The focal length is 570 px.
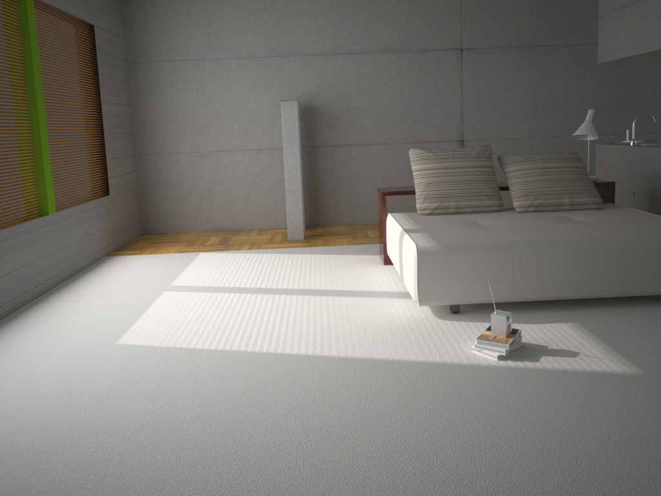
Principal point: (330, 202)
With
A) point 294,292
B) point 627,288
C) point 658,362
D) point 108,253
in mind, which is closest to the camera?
point 658,362

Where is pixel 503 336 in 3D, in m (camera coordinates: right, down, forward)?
(1.00, 0.78, 3.30)

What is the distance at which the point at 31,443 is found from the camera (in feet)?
8.36

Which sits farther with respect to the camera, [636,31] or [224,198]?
[224,198]

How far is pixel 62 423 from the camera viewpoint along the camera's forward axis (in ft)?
8.90

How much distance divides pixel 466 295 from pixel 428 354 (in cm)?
73

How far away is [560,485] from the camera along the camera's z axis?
6.91 feet

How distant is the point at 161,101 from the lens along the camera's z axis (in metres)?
7.63

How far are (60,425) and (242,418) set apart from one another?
86 centimetres

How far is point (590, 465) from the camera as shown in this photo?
7.28 feet

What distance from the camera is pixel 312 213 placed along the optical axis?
7870 millimetres

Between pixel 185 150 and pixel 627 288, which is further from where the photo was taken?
pixel 185 150

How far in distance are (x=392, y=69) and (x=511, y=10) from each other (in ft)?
5.74

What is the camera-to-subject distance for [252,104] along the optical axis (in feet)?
25.1

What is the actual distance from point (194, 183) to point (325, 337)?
4.61 meters

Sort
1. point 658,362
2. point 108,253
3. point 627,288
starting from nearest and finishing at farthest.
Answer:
point 658,362, point 627,288, point 108,253

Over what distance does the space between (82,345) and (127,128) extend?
4.28 m

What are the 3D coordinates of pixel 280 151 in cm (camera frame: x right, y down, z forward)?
(-68, -69, 775)

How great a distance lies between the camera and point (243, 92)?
7640 mm

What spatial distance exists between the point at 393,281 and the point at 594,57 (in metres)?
4.86

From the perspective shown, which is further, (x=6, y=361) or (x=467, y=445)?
(x=6, y=361)

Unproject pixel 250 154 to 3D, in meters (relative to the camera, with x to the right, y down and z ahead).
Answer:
(-1.09, -0.65, 7.75)

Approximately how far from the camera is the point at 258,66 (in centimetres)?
760
